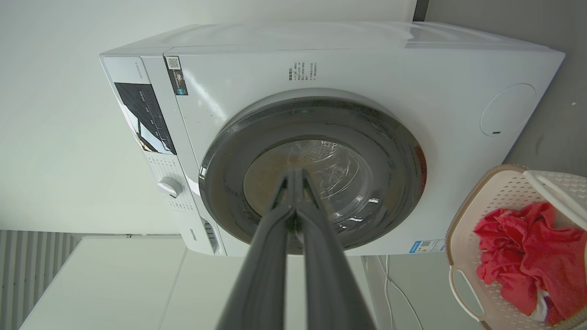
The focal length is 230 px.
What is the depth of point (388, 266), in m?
1.26
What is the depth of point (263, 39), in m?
0.45
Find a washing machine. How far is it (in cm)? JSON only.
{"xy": [441, 88], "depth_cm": 40.7}
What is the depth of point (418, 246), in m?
0.71
